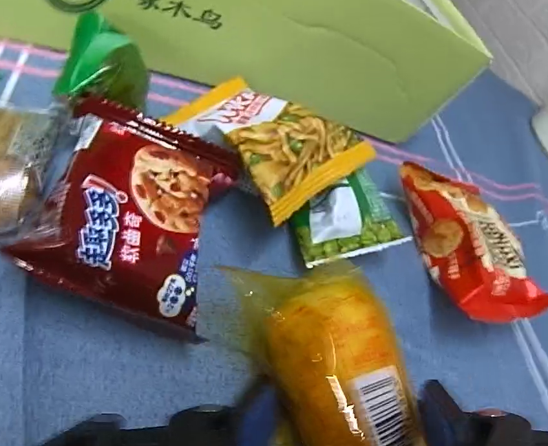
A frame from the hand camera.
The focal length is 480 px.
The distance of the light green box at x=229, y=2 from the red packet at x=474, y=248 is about 0.173 metres.
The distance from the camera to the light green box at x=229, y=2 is 0.212 metres.
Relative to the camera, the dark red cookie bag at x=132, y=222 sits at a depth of 0.150 metres.
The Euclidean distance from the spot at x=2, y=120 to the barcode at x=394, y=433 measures 0.162 metres.
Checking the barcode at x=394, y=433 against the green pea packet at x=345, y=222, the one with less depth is the barcode.
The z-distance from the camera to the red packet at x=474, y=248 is 0.233 metres.
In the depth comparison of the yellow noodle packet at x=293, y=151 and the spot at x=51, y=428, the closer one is the spot at x=51, y=428.
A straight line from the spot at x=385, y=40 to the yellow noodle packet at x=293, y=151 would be 0.102 metres long.
